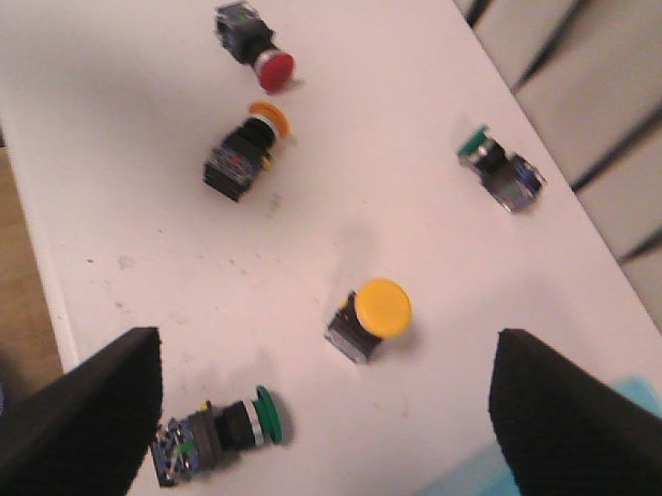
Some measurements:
How far back from the spot at pixel x=153, y=452 is the spot at pixel x=552, y=13 along the optical axis?
Answer: approximately 0.18m
How far back from the spot at pixel x=84, y=281 is the spot at pixel x=605, y=191 along the optical axis?
Answer: approximately 0.13m
How far back from the spot at pixel x=347, y=459 is the spot at pixel x=526, y=29 along the optical axis?
Answer: approximately 0.15m
Based on this photo, what's the distance between the spot at pixel x=552, y=13 and the spot at pixel x=526, y=29?
Answer: approximately 0.03m
Quick one: depth of the spot at pixel x=604, y=152?
Answer: approximately 0.49m
